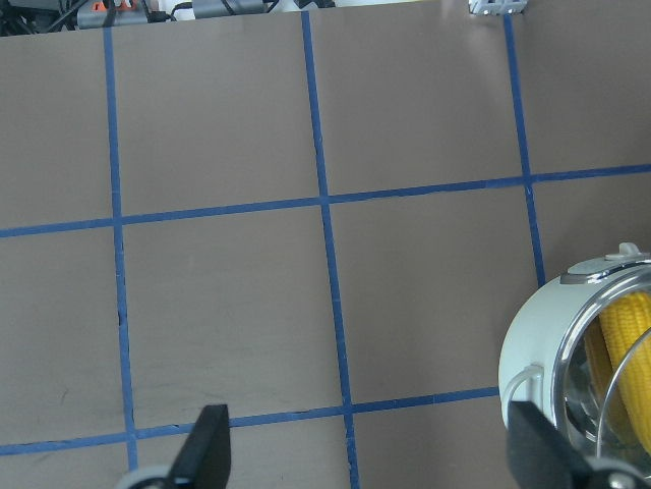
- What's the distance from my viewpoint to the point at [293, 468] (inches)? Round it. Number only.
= 20
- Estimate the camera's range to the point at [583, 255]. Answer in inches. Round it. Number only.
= 22
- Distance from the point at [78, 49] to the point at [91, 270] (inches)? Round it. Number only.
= 11
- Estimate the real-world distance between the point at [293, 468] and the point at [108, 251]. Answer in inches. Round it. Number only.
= 13
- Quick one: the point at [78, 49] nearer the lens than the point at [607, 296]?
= no
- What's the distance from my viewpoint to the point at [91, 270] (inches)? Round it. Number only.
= 21
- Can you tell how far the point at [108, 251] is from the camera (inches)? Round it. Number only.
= 21
